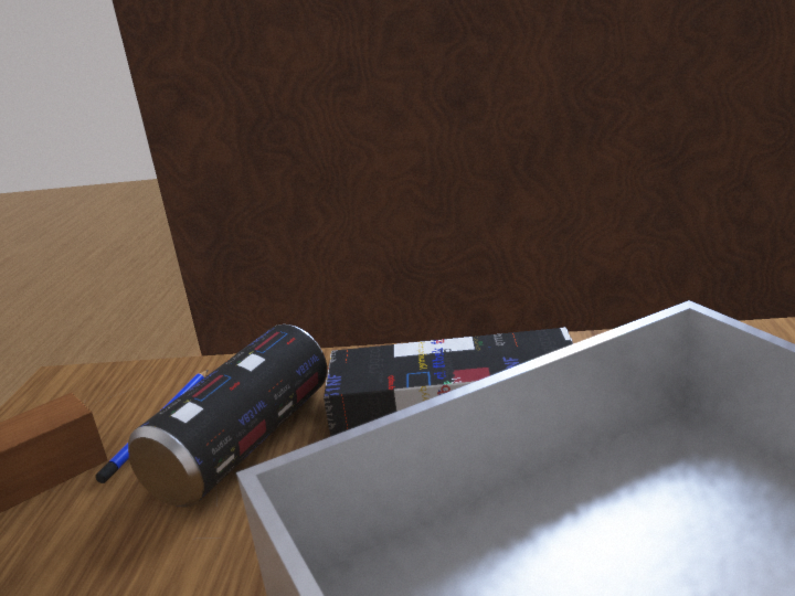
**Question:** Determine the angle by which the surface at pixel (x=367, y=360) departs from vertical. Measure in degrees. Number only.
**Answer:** 90

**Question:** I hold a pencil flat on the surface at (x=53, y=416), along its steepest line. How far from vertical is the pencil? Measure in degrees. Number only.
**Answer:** 90

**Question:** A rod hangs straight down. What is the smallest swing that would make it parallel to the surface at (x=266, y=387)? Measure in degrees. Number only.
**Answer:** 33

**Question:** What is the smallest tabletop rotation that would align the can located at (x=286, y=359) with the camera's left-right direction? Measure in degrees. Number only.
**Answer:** 62

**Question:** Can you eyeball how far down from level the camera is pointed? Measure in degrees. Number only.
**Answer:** 24

